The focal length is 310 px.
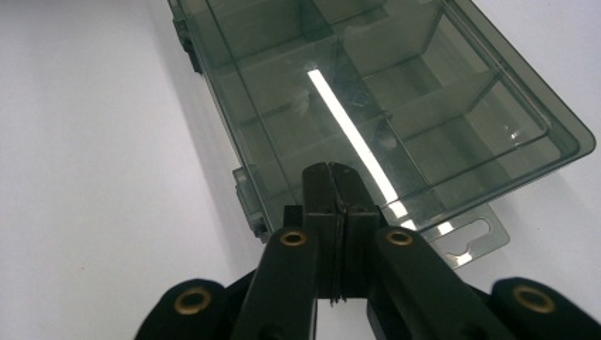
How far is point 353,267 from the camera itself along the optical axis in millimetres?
81

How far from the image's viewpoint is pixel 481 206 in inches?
4.90

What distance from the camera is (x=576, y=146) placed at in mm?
125

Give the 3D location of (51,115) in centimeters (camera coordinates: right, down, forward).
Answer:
(-15.2, -3.4, 18.7)

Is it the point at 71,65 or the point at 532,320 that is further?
the point at 71,65

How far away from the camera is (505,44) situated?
146 mm

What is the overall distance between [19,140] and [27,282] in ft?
0.279

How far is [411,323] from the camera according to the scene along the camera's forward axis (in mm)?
53

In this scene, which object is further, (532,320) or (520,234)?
(520,234)

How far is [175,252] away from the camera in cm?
15.5

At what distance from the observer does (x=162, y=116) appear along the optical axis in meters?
0.185

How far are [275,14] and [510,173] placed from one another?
14.5 centimetres

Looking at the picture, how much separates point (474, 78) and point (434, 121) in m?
0.031

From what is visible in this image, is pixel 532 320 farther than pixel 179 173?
No

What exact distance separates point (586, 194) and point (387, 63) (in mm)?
126

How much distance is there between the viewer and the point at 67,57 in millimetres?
204

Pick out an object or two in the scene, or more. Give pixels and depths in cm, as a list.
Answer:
- box [397, 92]: 18.5 cm

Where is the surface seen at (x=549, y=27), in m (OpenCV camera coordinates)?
(0.163, -0.094, 0.199)
